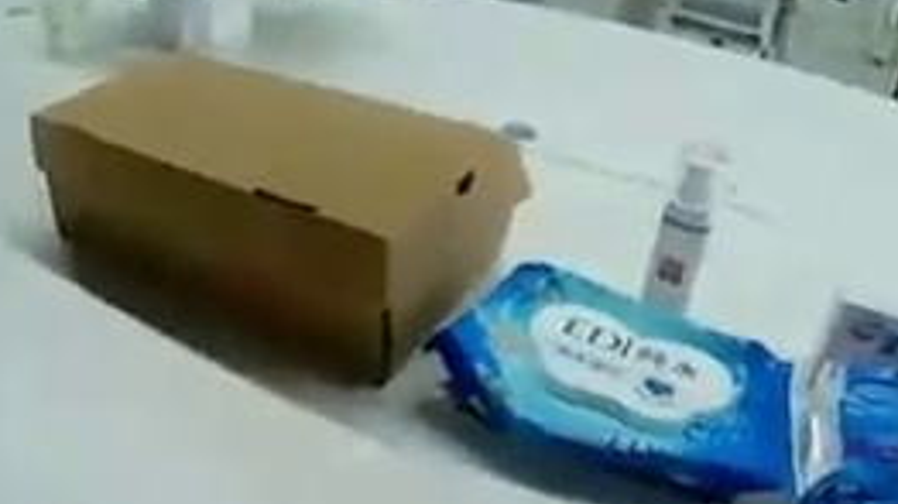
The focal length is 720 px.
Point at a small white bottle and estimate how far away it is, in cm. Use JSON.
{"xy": [683, 234], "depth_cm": 39.7}
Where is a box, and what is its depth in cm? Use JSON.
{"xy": [279, 210], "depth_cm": 34.1}
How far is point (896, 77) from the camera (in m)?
3.243
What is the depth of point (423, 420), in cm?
35.4
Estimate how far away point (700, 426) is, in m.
0.326
